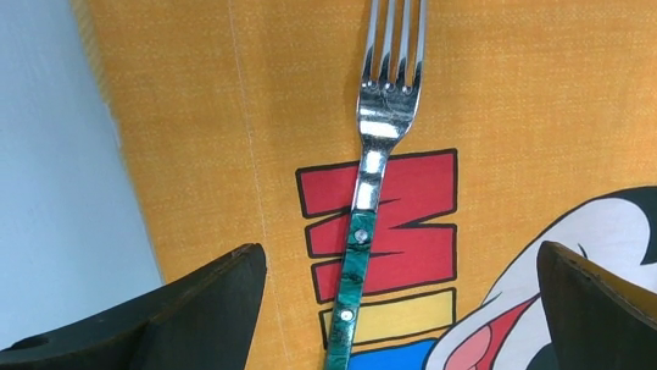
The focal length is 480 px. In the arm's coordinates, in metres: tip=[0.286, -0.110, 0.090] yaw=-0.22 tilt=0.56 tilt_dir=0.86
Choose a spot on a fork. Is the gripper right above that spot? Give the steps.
Fork: pixel (388, 98)
Going straight down, the gripper lands at: (356, 180)
Error right in the picture ≈ 0.012 m
Error up in the picture ≈ 0.037 m
Picture right, in the arm's axes = (cos(yaw), sin(yaw)) = (cos(-0.22), sin(-0.22)) = (0.976, -0.218)
Picture up, in the arm's axes = (-sin(yaw), cos(yaw)) = (0.218, 0.976)
Move = error right × picture right + error up × picture up = 0.012 × (0.976, -0.218) + 0.037 × (0.218, 0.976) = (0.020, 0.033) m
Target = tip + move = (0.286, -0.110) + (0.020, 0.033) = (0.306, -0.077) m
Distance to move = √(0.020² + 0.033²) = 0.039 m
Lined up (within 0.02 m)? 0.039 ≥ 0.02, so no
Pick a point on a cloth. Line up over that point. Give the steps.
Cloth: pixel (600, 116)
Going straight down, the gripper lands at: (356, 180)
Error right in the picture ≈ 0.124 m
Error up in the picture ≈ 0.019 m
Picture right, in the arm's axes = (cos(yaw), sin(yaw)) = (cos(-0.22), sin(-0.22)) = (0.976, -0.218)
Picture up, in the arm's axes = (-sin(yaw), cos(yaw)) = (0.218, 0.976)
Move = error right × picture right + error up × picture up = 0.124 × (0.976, -0.218) + 0.019 × (0.218, 0.976) = (0.125, -0.008) m
Target = tip + move = (0.286, -0.110) + (0.125, -0.008) = (0.411, -0.118) m
Distance to move = √(0.125² + (-0.008)²) = 0.125 m
Lined up to begin with (within 0.02 m)? 0.125 ≥ 0.02, so no
